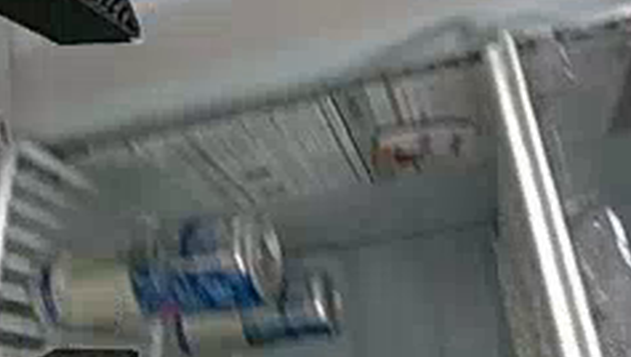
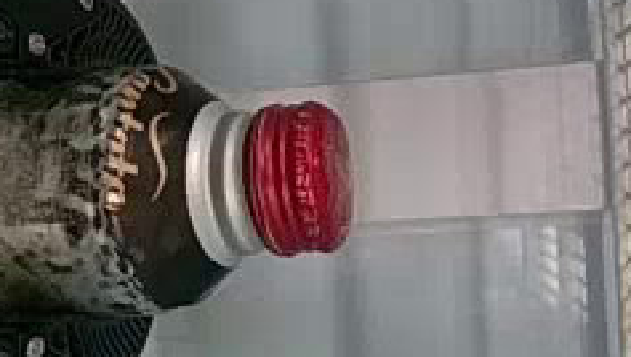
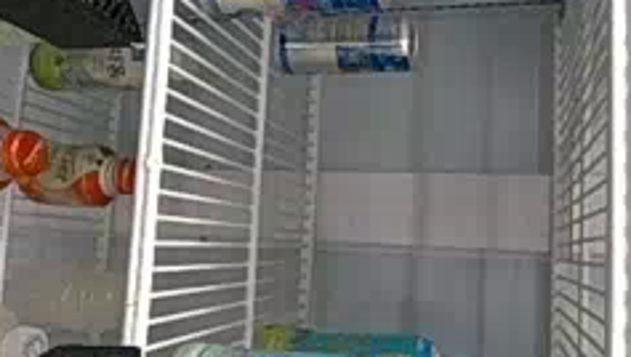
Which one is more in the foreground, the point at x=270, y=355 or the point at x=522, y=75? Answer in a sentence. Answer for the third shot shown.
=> I'd say the point at x=270, y=355.
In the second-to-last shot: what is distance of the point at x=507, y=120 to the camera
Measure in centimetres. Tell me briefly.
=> Close to 32 cm.
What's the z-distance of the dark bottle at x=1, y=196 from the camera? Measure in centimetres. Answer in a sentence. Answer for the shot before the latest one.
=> That's 14 cm.
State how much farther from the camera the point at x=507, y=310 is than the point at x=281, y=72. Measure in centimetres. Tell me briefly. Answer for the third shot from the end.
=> Something like 22 cm.
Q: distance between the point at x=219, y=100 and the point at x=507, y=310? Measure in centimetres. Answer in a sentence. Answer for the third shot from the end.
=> I'd say 36 cm.
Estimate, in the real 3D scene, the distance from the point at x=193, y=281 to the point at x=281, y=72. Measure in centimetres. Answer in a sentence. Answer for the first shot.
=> I'd say 12 cm.
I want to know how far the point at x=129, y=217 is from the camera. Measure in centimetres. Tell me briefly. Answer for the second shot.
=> 14 cm or so.
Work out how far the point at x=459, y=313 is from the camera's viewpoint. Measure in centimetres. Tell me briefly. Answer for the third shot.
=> Roughly 64 cm from the viewpoint.
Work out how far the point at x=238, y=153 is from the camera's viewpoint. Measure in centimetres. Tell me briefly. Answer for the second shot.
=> Depth: 14 cm.
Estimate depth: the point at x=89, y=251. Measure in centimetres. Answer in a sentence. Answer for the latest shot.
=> I'd estimate 76 cm.
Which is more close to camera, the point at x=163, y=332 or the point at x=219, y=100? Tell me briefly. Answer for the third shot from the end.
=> the point at x=219, y=100
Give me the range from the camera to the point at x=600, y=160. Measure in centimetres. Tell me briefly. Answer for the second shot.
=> 31 cm, roughly.
